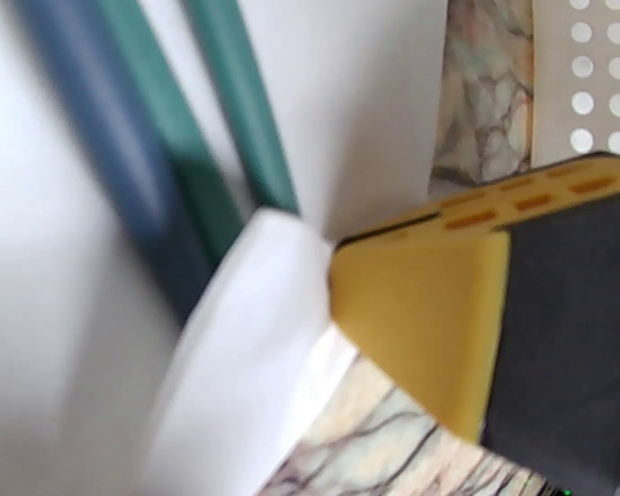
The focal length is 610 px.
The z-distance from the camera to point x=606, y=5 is 19.7 centimetres.
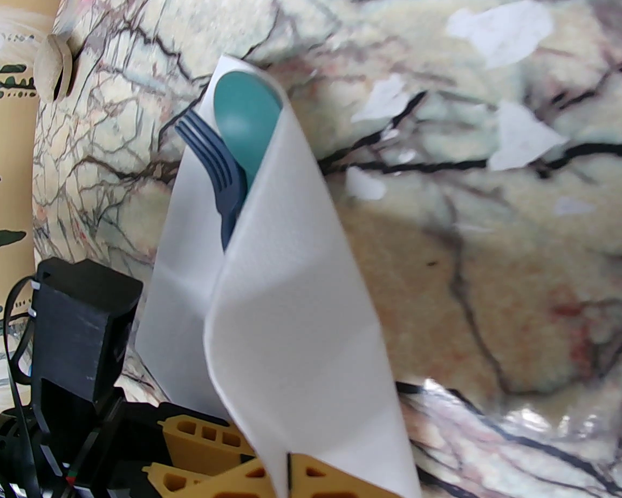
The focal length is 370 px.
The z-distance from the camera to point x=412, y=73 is 10.3 centimetres.
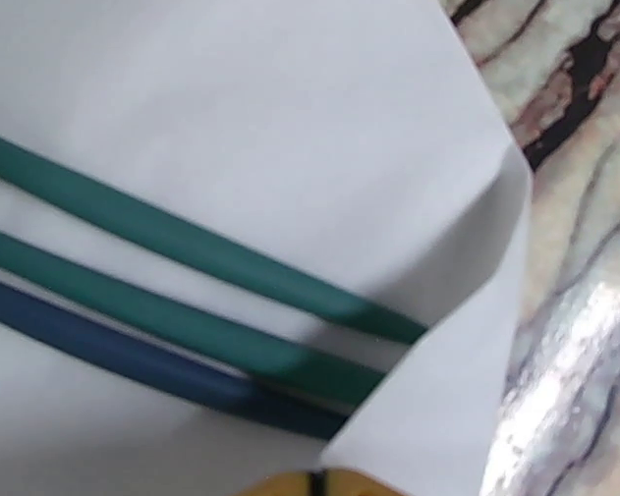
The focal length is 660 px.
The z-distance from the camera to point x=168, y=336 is 12.3 centimetres.
